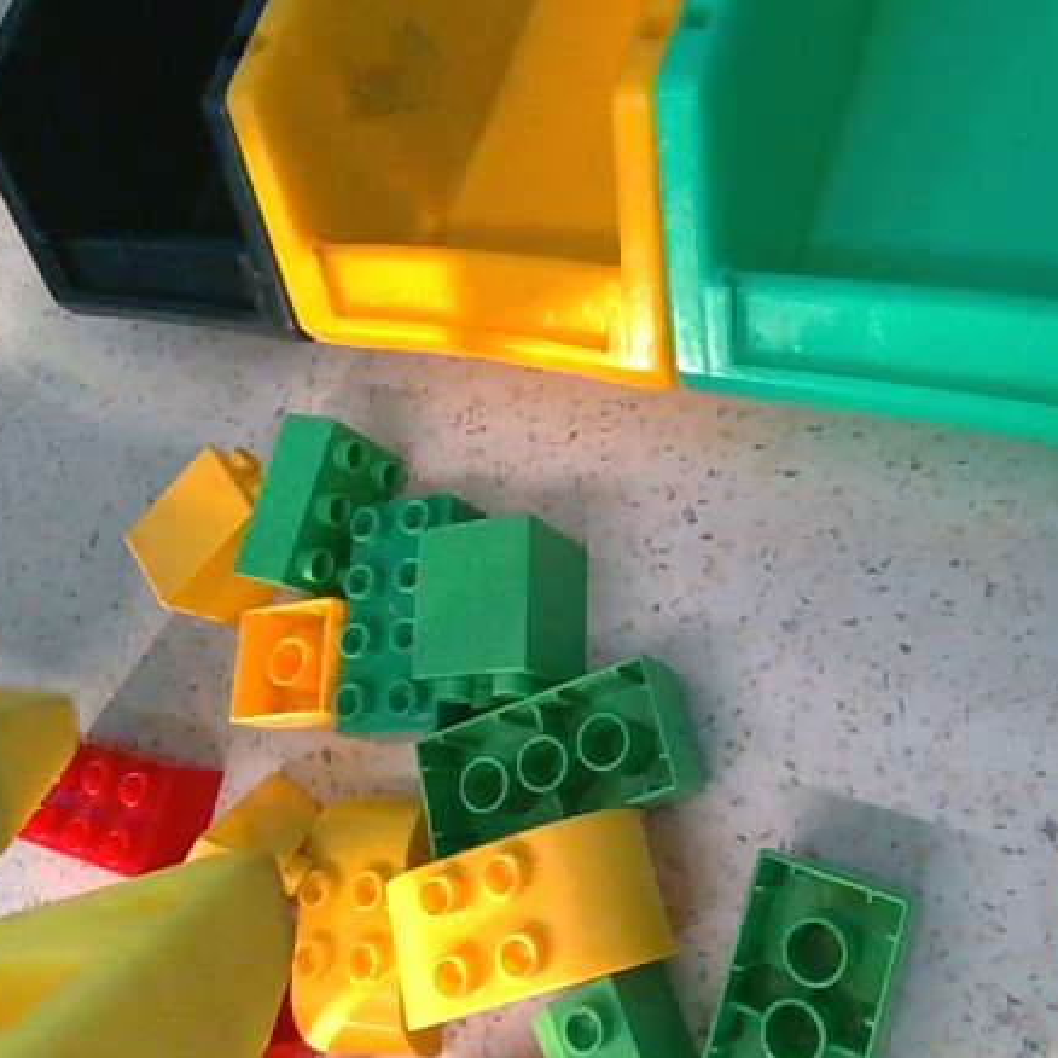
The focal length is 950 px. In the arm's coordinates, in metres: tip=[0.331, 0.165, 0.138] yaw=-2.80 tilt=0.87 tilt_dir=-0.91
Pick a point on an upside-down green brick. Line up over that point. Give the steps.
Upside-down green brick: at (803, 986)
Spot straight below the gripper: (863, 894)
Error right in the picture ≈ -0.015 m
Error up in the picture ≈ -0.018 m
Picture right, in the arm's axes = (cos(yaw), sin(yaw)) = (cos(-2.80), sin(-2.80)) = (-0.942, -0.335)
Picture up, in the arm's axes = (-sin(yaw), cos(yaw)) = (0.335, -0.942)
Move = error right * picture right + error up * picture up = -0.015 * (-0.942, -0.335) + (-0.018) * (0.335, -0.942) = (0.008, 0.022) m
Goal = tip + move = (0.331, 0.165) + (0.008, 0.022) = (0.339, 0.187) m
Distance to move = sqrt(0.008^2 + 0.022^2) = 0.023 m
Lined up before moving (within 0.02 m)? 0.023 >= 0.02, so no
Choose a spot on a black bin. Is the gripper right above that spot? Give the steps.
Black bin: at (107, 276)
Spot straight below the gripper: (863, 894)
Error right in the picture ≈ -0.230 m
Error up in the picture ≈ 0.193 m
Picture right, in the arm's axes = (cos(yaw), sin(yaw)) = (cos(-2.80), sin(-2.80)) = (-0.942, -0.335)
Picture up, in the arm's axes = (-sin(yaw), cos(yaw)) = (0.335, -0.942)
Move = error right * picture right + error up * picture up = -0.230 * (-0.942, -0.335) + 0.193 * (0.335, -0.942) = (0.281, -0.105) m
Goal = tip + move = (0.331, 0.165) + (0.281, -0.105) = (0.612, 0.060) m
Distance to move = sqrt(0.281^2 + (-0.105)^2) = 0.300 m
Lined up (within 0.02 m)? 0.300 >= 0.02, so no
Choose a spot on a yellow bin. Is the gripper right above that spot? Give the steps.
Yellow bin: at (469, 322)
Spot straight below the gripper: (863, 894)
Error right in the picture ≈ -0.087 m
Error up in the picture ≈ 0.140 m
Picture right, in the arm's axes = (cos(yaw), sin(yaw)) = (cos(-2.80), sin(-2.80)) = (-0.942, -0.335)
Picture up, in the arm's axes = (-sin(yaw), cos(yaw)) = (0.335, -0.942)
Move = error right * picture right + error up * picture up = -0.087 * (-0.942, -0.335) + 0.140 * (0.335, -0.942) = (0.129, -0.103) m
Goal = tip + move = (0.331, 0.165) + (0.129, -0.103) = (0.460, 0.062) m
Distance to move = sqrt(0.129^2 + (-0.103)^2) = 0.165 m
Lined up (within 0.02 m)? 0.165 >= 0.02, so no
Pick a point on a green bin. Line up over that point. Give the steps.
Green bin: at (950, 358)
Spot straight below the gripper: (863, 894)
Error right in the picture ≈ 0.029 m
Error up in the picture ≈ 0.102 m
Picture right, in the arm's axes = (cos(yaw), sin(yaw)) = (cos(-2.80), sin(-2.80)) = (-0.942, -0.335)
Picture up, in the arm's axes = (-sin(yaw), cos(yaw)) = (0.335, -0.942)
Move = error right * picture right + error up * picture up = 0.029 * (-0.942, -0.335) + 0.102 * (0.335, -0.942) = (0.007, -0.106) m
Goal = tip + move = (0.331, 0.165) + (0.007, -0.106) = (0.338, 0.059) m
Distance to move = sqrt(0.007^2 + (-0.106)^2) = 0.106 m
Lined up before moving (within 0.02 m)? 0.106 >= 0.02, so no
